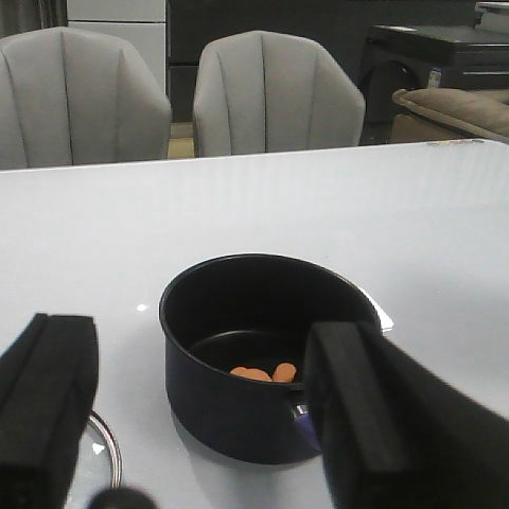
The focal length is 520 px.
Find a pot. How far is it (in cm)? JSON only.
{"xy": [237, 310], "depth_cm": 49.5}
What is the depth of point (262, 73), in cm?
142.0
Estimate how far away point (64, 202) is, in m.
0.780
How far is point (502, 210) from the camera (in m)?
0.797
